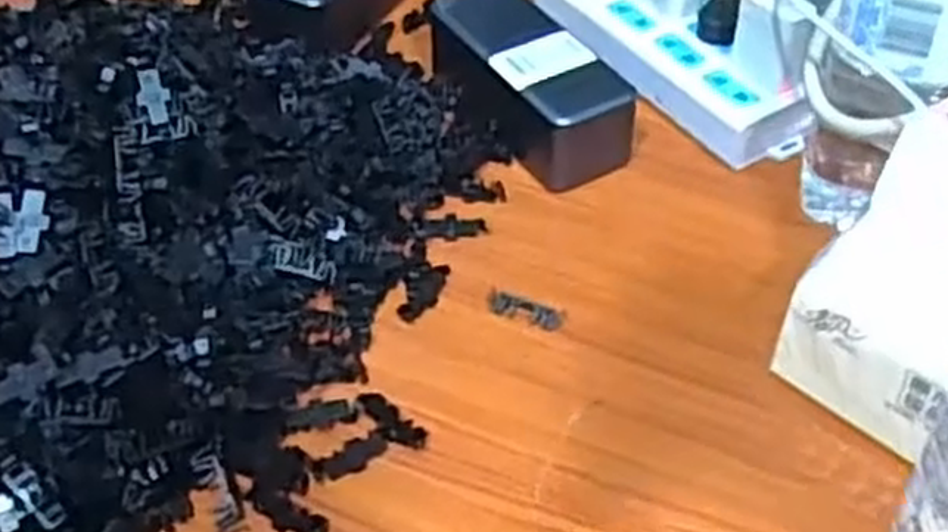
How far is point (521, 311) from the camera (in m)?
0.511
